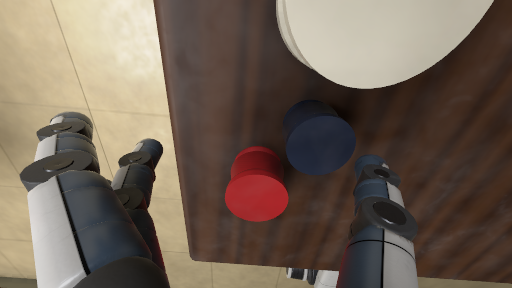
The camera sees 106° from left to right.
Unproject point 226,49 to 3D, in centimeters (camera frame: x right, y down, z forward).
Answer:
(-2.6, -8.4, 17.3)

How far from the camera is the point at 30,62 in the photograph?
0.906 metres

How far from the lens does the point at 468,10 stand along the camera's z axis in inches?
3.70

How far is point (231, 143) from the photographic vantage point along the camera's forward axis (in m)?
0.219

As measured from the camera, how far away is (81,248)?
0.130ft

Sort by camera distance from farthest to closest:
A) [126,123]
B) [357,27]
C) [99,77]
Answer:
[126,123] > [99,77] > [357,27]

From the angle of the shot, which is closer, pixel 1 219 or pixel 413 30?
pixel 413 30

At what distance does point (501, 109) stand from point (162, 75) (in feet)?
3.419

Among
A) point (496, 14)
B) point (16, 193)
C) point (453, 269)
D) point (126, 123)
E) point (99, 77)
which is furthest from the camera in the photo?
point (16, 193)

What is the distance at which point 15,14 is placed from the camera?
814 mm

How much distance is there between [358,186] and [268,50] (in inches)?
5.22

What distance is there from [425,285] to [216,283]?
1903 millimetres

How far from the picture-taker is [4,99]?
3.269 ft

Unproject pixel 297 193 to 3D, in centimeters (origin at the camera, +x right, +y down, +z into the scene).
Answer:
(5.4, 6.4, 25.2)

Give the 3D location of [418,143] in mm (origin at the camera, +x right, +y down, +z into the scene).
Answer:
(179, -1, 213)

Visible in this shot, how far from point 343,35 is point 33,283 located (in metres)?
3.080

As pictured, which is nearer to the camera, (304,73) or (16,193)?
(304,73)

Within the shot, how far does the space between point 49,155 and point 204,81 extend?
13.7 centimetres

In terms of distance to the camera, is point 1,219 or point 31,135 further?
point 1,219

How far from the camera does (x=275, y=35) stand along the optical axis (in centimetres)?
16.6

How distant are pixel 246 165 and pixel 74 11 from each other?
44.11 inches

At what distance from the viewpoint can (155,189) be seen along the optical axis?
127.0cm

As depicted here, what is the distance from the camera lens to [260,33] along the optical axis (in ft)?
0.544
